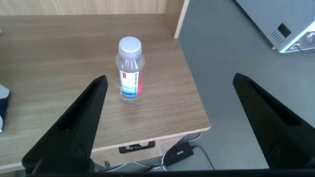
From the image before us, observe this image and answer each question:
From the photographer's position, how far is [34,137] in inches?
13.03
